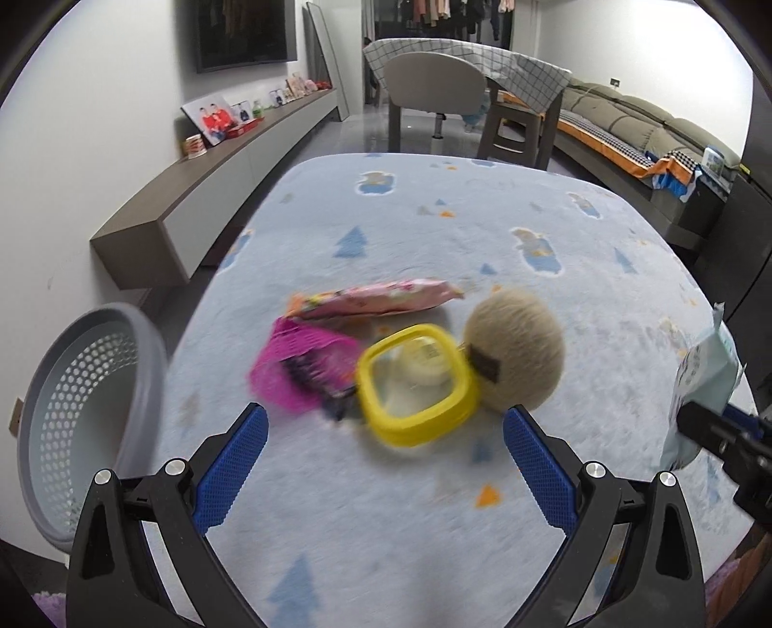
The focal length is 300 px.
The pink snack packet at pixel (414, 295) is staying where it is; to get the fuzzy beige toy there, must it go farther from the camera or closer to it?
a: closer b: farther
b

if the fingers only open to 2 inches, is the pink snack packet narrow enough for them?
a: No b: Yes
b

